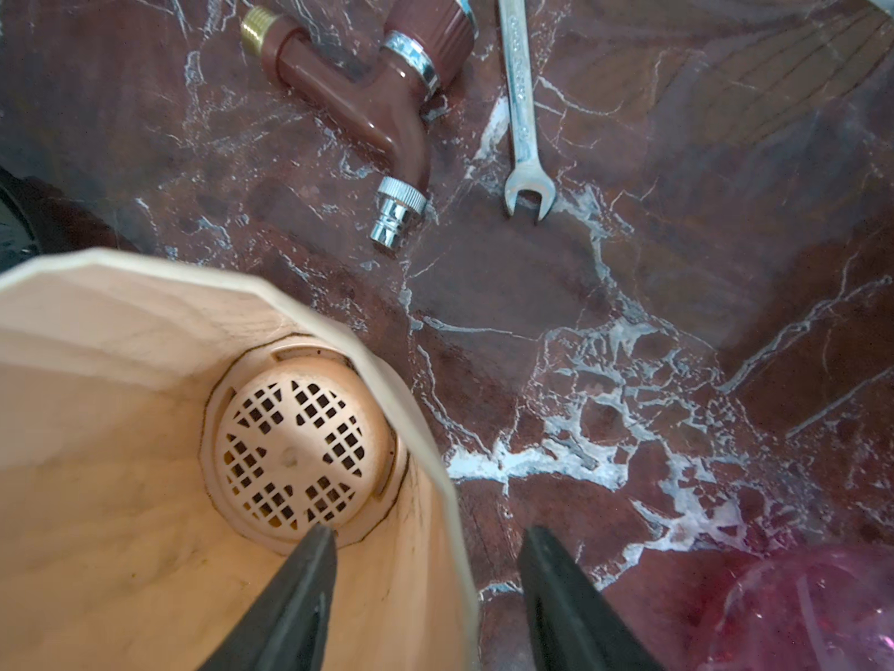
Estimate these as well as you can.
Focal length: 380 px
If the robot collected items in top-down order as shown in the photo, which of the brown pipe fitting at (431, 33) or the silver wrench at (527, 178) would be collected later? the silver wrench
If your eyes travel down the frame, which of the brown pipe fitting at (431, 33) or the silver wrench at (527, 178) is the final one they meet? the silver wrench
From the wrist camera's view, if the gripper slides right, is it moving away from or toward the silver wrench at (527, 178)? toward
